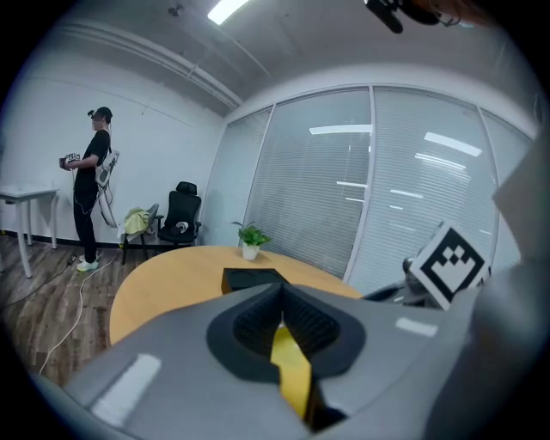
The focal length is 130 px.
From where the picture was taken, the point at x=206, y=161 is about 198.3 cm away.
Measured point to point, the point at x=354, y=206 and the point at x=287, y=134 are 94.0 cm apart.
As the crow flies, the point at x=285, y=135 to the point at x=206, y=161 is 155.2 cm.
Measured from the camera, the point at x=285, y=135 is 116.7 cm away.
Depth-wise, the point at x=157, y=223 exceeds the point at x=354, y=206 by 66.1 cm.
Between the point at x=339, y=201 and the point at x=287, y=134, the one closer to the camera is the point at x=339, y=201.
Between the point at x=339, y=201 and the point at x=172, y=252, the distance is 103.5 cm.
